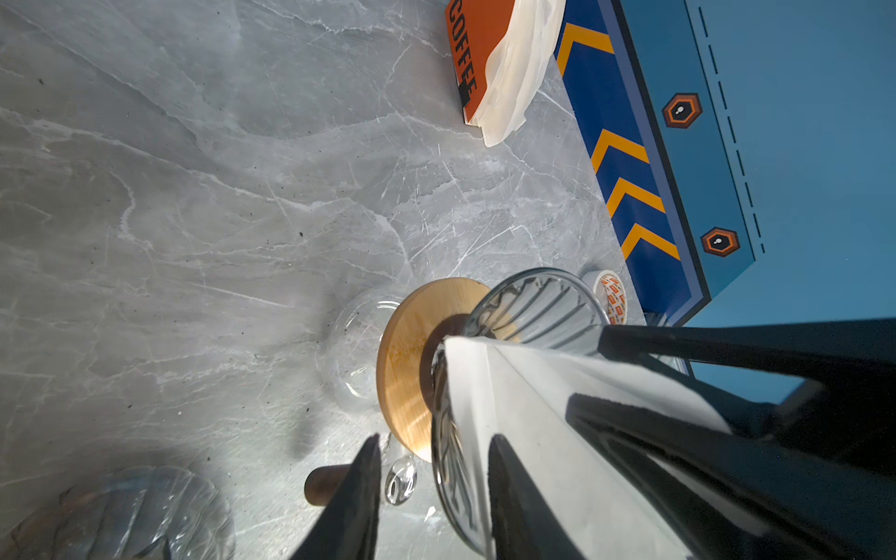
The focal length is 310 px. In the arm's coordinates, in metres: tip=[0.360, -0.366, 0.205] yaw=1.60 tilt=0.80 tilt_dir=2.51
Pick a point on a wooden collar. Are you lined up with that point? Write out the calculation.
Wooden collar: at (402, 369)
Spot straight below the gripper: (306, 372)
Gap right in the image ≈ 0.023 m
Gap up in the image ≈ 0.013 m
Image right, in the arm's axes = (cos(yaw), sin(yaw)) = (cos(1.60), sin(1.60)) = (-0.029, 1.000)
Image up, in the arm's axes = (-sin(yaw), cos(yaw)) = (-1.000, -0.029)
Move = gap right × image right + gap up × image up = 0.023 × (-0.029, 1.000) + 0.013 × (-1.000, -0.029) = (-0.014, 0.023) m
Goal = tip + move = (0.360, -0.366) + (-0.014, 0.023) = (0.346, -0.343) m
Length of the move = √((-0.014)² + 0.023²) = 0.027 m
Lined up (within 0.02 m)? 0.027 ≥ 0.02, so no
